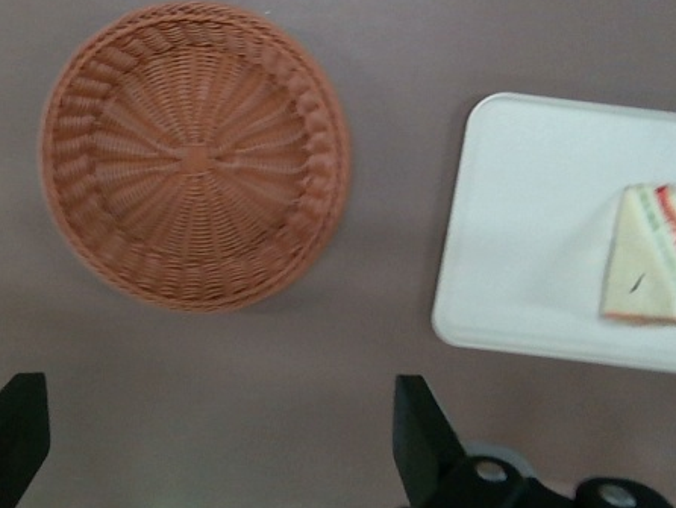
Q: Is the gripper to the left of the basket at column 196, row 155 in the image? Reply YES or NO.
A: NO
Q: i need the depth for the basket at column 196, row 155
Roughly is fine.
A: 59 centimeters, roughly.
